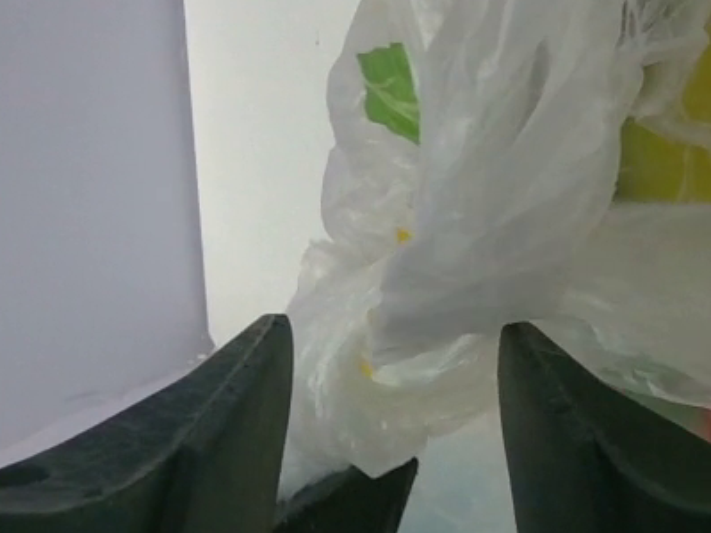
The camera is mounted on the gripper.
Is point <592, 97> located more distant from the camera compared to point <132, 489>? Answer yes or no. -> yes
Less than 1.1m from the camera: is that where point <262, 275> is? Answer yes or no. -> yes
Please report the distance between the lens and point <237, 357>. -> The range from the camera to point <237, 357> is 0.118m.
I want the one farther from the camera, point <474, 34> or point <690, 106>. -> Seen from the camera, of point <474, 34> and point <690, 106> the further one is point <690, 106>.
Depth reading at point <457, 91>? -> From the lens, point <457, 91> is about 0.151m away.
